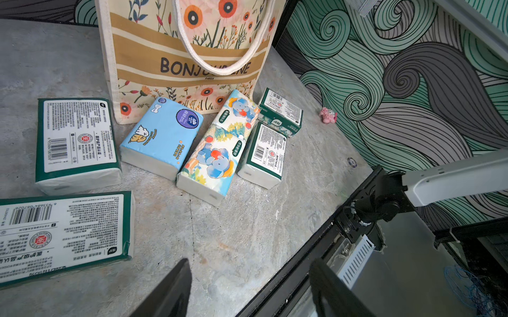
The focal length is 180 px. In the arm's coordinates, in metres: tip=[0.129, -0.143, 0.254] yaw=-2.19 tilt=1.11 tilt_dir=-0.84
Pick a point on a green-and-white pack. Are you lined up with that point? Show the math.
Green-and-white pack: pixel (63, 235)
Going straight down, the gripper lands at: (189, 281)
Offset right in the picture ≈ -0.160 m
Offset up in the picture ≈ 0.040 m
Picture right, in the arm's axes = (cos(yaw), sin(yaw)) = (cos(-2.19), sin(-2.19)) = (-0.580, -0.814)
Picture up, in the arm's axes = (-sin(yaw), cos(yaw)) = (0.814, -0.580)
Move = offset right * picture right + offset up * picture up = -0.160 * (-0.580, -0.814) + 0.040 * (0.814, -0.580) = (0.125, 0.107) m
Target = tip + move = (0.129, -0.143) + (0.125, 0.107) = (0.254, -0.036) m
Distance to move = sqrt(0.125^2 + 0.107^2) = 0.165 m
Lined up (within 0.02 m)? 0.165 >= 0.02, so no
